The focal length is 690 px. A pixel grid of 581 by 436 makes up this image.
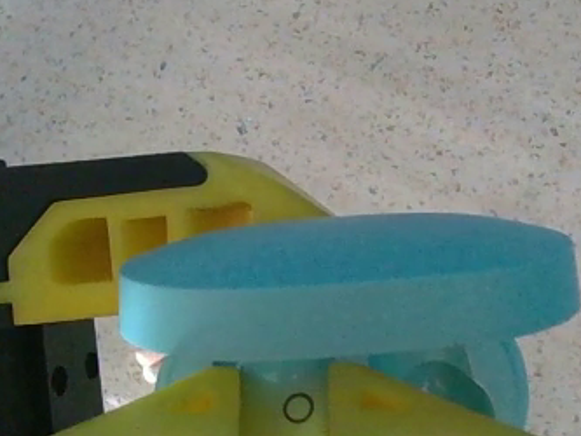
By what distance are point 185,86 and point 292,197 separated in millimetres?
297

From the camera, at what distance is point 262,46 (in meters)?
0.389

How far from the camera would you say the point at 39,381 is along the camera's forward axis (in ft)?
0.482

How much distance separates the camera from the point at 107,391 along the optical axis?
39.8 cm

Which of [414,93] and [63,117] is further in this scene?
[63,117]

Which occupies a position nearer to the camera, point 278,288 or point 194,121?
point 278,288

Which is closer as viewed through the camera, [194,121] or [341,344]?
[341,344]

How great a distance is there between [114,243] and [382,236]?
0.048 m

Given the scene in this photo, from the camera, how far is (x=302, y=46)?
384mm

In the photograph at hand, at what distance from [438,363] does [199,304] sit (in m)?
0.048

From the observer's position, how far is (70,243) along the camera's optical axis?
0.112 meters

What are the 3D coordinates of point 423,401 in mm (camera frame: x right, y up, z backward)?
(15, -21, -80)

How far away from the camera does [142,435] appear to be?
0.074 m

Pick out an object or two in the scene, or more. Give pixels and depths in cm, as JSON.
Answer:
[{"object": "lid", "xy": [351, 281], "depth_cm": 7.3}, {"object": "light blue earbud", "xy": [299, 408], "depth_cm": 9.3}]

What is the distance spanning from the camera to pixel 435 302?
0.073 m

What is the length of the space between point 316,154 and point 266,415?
0.292 m

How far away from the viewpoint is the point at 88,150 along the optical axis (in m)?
0.410

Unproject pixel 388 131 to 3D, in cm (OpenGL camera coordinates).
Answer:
(5.3, 4.7, -37.0)
